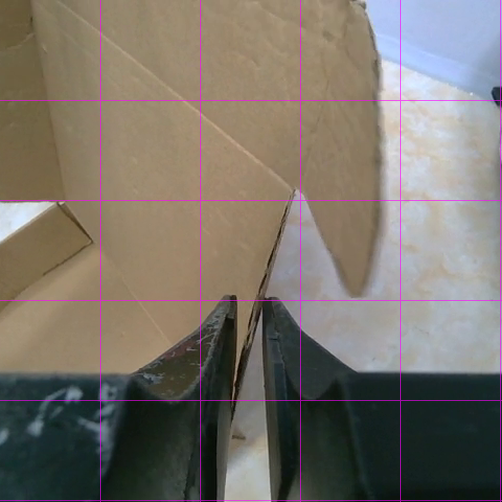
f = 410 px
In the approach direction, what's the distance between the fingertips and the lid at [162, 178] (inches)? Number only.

3.3

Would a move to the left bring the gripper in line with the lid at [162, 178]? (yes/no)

Yes.

